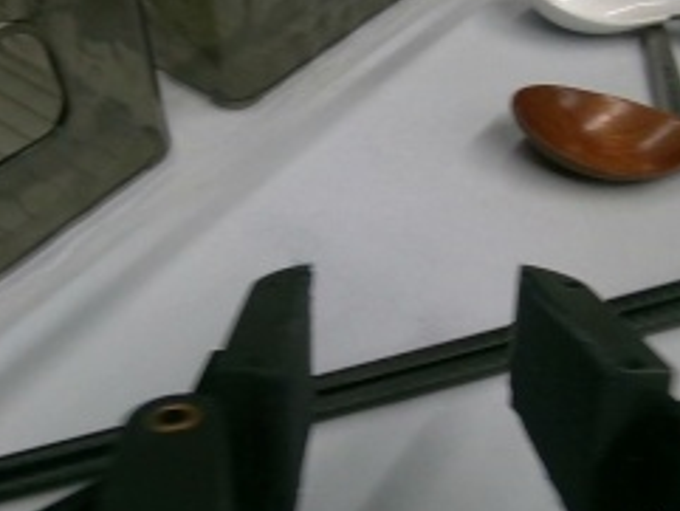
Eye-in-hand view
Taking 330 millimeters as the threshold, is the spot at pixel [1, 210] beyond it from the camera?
No
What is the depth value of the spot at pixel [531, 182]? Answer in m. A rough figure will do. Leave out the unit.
0.21
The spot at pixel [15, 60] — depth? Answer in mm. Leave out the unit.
235
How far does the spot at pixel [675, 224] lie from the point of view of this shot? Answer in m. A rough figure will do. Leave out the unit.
0.19
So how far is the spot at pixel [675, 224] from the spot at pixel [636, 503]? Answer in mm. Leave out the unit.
147
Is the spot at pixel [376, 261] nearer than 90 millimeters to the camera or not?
No
